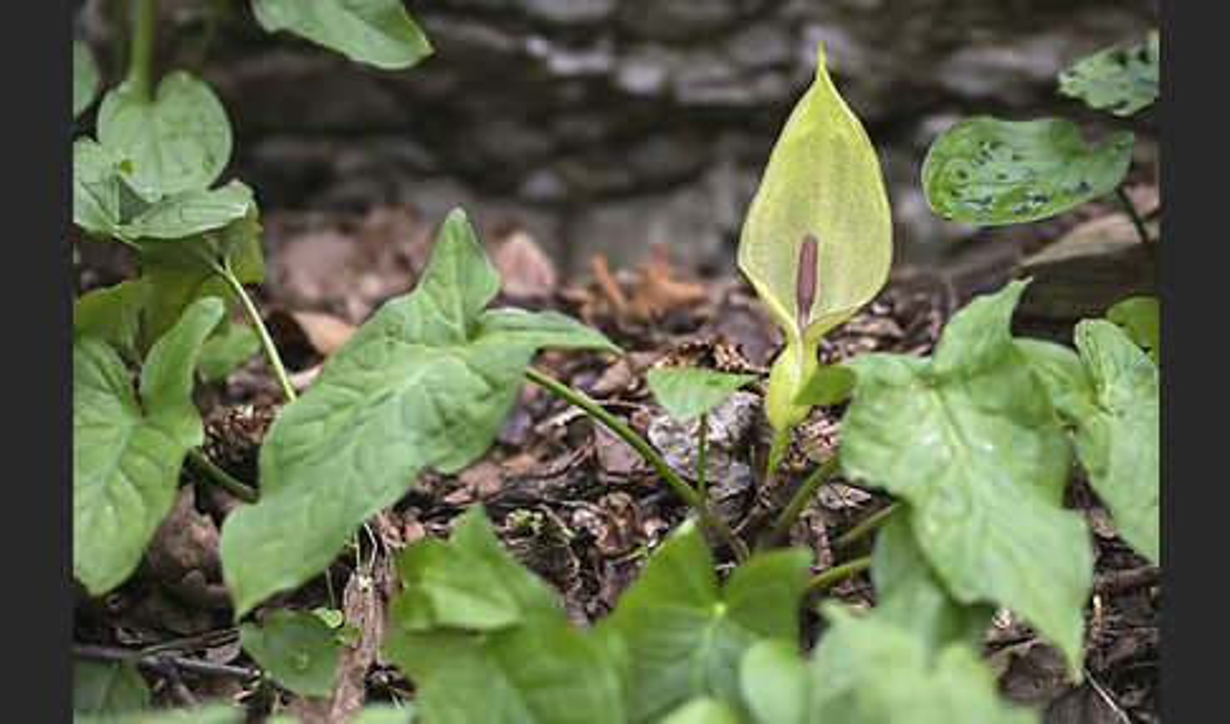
**Question:** Could you tell me whether the arum maculatum plant located at (816, 236) would fit into a gap 5 inches wide?
**Answer:** yes

**Question:** Looking at the picture, what's the actual width of the plant stem located at (649, 456) in inches?
**Answer:** 0.2 inches

**Question:** How far does the arum maculatum plant located at (816, 236) extend at its longest in inches?
**Answer:** 7.5 inches

**Question:** Work out how long the dark purple spadix is. Measure in inches.
**Answer:** 1.6 inches

**Question:** What's the distance to the broad green leaf located at (388, 413) from the camera position in inches?
**Answer:** 23.1 inches

**Question:** Does the dark purple spadix fit in 0.7 inches of space side to side?
**Answer:** yes

